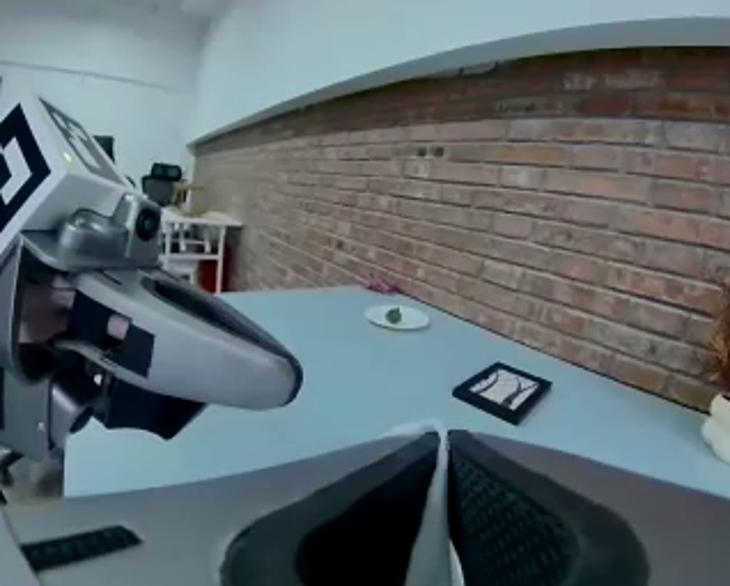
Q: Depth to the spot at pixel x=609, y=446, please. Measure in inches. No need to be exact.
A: It's roughly 15 in from the lens.
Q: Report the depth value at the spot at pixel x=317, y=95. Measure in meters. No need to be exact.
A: I'd say 1.32 m.
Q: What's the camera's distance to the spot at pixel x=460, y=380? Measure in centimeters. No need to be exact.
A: Maybe 57 cm.
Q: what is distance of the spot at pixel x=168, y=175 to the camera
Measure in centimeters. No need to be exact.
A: That's 358 cm.
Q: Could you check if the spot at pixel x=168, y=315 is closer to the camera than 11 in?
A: Yep.
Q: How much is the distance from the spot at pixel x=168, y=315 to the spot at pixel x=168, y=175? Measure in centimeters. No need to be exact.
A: I get 420 cm.
